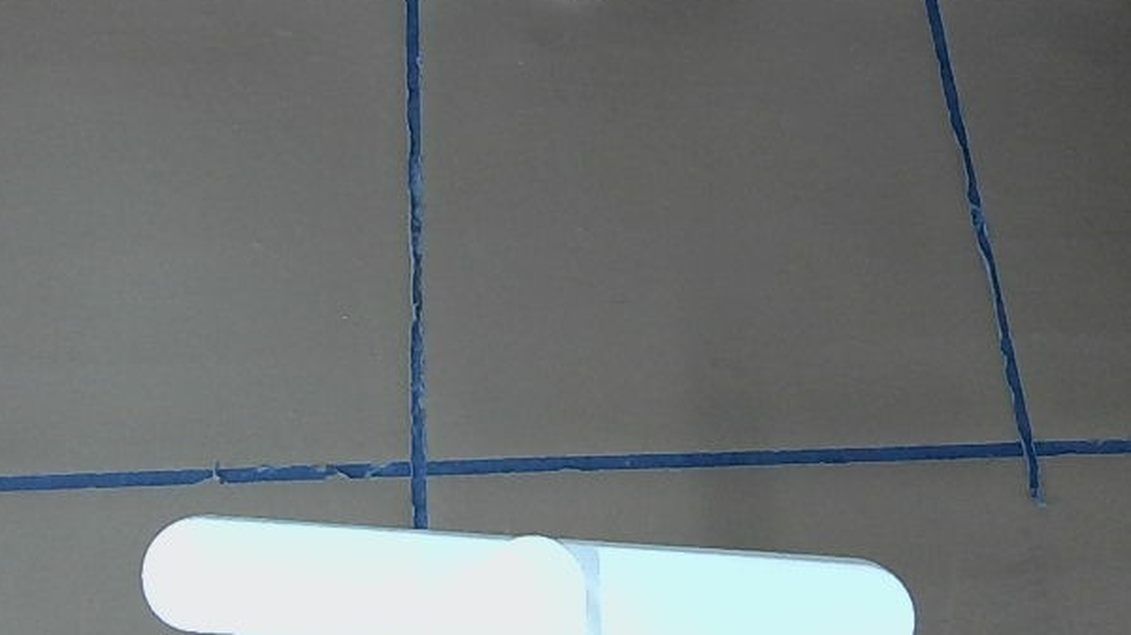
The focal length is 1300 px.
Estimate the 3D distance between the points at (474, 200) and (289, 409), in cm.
19.8
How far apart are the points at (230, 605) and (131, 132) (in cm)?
54.8
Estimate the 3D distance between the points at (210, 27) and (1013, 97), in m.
0.601
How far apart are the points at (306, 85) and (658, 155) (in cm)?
26.3
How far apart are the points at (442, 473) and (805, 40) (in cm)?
43.5
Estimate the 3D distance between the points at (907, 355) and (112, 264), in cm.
54.4
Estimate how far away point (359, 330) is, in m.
0.876
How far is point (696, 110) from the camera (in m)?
0.960
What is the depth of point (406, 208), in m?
0.916
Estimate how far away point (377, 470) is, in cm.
83.7
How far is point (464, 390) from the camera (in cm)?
85.9
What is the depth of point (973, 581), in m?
0.818
